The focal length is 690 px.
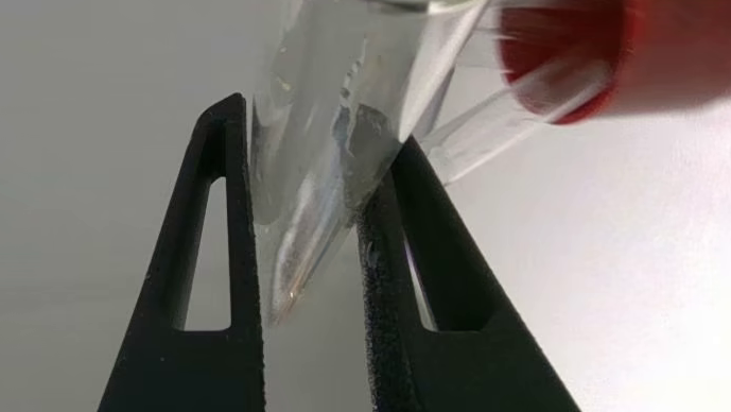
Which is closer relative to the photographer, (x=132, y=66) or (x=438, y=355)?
(x=438, y=355)

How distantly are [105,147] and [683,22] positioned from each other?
352mm

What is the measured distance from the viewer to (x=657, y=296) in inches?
15.09

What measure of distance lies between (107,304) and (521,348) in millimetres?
551

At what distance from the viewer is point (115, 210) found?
504 millimetres

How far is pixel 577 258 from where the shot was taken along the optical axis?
1.413 feet

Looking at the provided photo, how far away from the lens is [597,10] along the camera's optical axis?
1.051 feet

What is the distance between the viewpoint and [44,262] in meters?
0.51

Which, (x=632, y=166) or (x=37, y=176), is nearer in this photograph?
(x=632, y=166)

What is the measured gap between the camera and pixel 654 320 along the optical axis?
388 mm

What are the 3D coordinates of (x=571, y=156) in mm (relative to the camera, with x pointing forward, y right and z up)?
(424, 116, 30)

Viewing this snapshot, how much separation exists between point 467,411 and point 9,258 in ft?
1.66

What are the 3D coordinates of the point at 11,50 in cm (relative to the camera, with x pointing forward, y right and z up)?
(37.9, -21.4, 9.4)

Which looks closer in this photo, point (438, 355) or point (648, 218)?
point (438, 355)

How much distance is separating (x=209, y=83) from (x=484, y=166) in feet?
0.66

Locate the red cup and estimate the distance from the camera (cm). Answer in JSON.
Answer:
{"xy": [659, 33], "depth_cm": 26.8}

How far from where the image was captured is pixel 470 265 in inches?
3.73

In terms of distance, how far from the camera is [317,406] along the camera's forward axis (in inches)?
33.48
